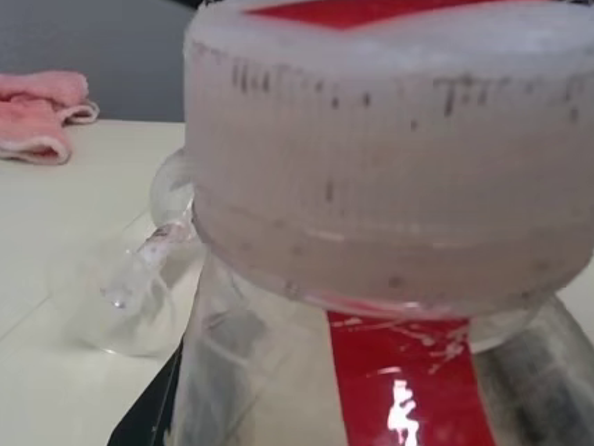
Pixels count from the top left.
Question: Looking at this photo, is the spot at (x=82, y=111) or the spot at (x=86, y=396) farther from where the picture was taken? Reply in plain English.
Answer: The spot at (x=82, y=111) sits farther back.

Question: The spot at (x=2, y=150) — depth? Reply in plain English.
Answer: Depth: 56.5 cm.

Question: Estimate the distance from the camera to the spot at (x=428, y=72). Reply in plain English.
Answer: The depth is 5.5 cm.

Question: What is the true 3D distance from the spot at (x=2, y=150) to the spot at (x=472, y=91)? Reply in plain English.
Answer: About 60.4 cm.

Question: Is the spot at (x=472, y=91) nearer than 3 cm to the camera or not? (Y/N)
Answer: N

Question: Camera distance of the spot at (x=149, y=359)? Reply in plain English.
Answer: Estimated at 27.3 cm.

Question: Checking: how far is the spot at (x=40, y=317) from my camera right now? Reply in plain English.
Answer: Depth: 30.8 cm.

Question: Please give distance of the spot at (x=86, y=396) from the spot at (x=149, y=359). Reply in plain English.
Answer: Looks like 3.4 cm.

